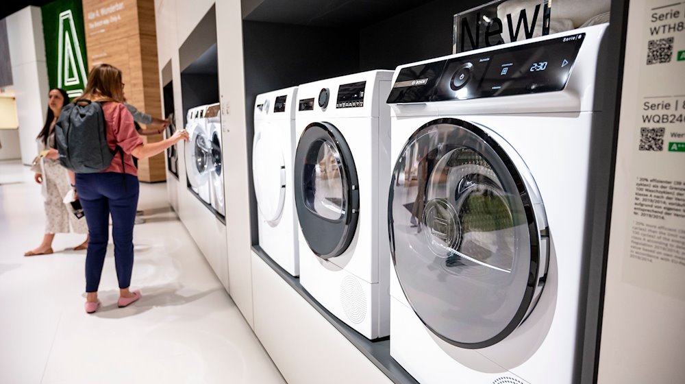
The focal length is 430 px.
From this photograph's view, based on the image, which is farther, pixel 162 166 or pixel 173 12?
pixel 162 166

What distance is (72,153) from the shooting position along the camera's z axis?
2.37m

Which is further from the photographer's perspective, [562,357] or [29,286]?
[29,286]

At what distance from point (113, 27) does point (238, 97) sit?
707cm

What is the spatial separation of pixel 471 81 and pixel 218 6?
6.78 feet

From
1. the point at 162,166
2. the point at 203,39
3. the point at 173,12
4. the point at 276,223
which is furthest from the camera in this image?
the point at 162,166

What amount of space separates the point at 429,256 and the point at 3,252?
458cm

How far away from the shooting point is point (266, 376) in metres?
2.06

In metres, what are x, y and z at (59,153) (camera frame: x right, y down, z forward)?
(-1.58, -0.21, 2.41)

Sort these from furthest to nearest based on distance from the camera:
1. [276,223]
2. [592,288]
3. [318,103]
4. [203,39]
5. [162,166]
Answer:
[162,166] > [203,39] > [276,223] > [318,103] > [592,288]

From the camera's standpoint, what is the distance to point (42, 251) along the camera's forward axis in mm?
4000

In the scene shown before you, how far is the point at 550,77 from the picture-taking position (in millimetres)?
725

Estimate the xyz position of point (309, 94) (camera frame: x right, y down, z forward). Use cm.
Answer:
(-13, -37, 166)

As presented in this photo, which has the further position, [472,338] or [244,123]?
[244,123]

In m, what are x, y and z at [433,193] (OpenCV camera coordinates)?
(0.22, 0.00, 1.05)

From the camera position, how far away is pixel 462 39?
3.89ft

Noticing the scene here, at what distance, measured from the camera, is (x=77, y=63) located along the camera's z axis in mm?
9484

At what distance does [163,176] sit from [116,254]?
19.2ft

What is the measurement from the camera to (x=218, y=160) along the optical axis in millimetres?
3264

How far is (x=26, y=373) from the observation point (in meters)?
2.10

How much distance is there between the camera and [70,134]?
2.37 metres

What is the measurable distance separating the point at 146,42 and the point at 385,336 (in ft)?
25.1

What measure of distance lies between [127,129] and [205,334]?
1.25m
